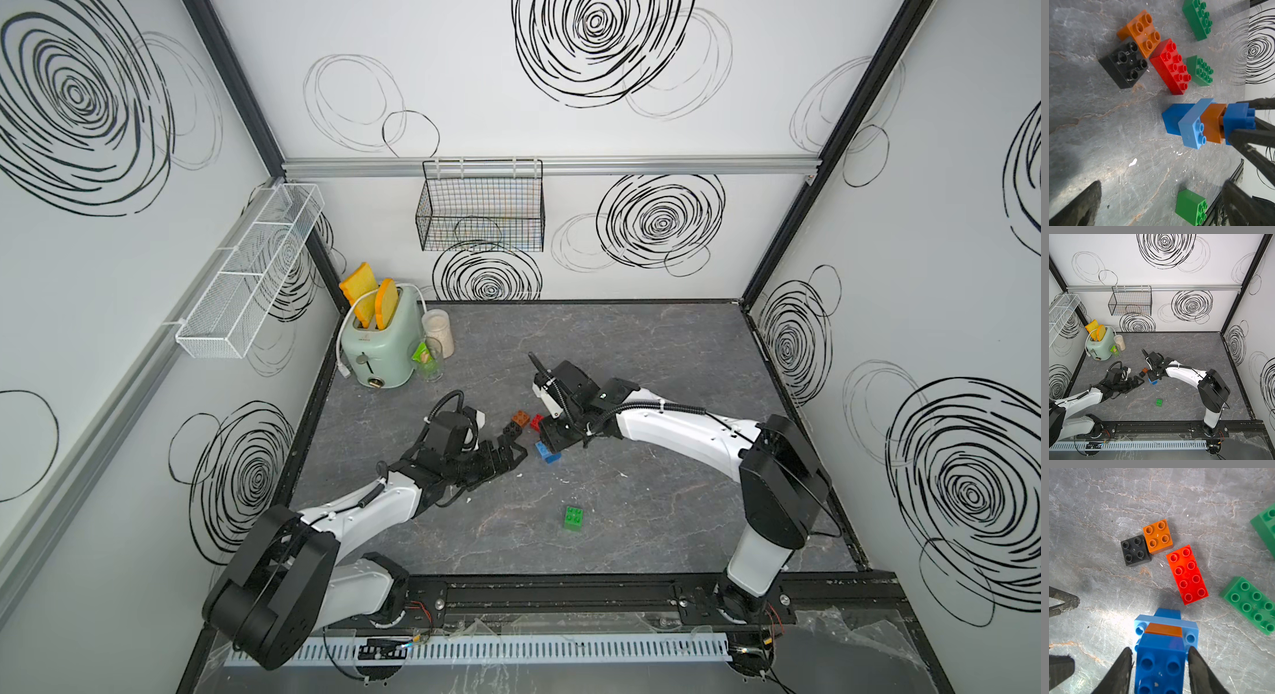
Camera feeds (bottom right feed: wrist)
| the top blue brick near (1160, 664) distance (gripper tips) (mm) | 16 |
